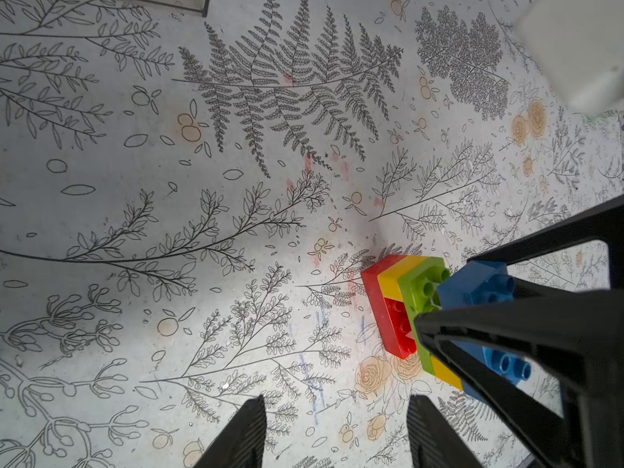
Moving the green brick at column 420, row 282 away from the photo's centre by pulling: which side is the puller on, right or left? right
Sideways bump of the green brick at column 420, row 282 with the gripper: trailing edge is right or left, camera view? left
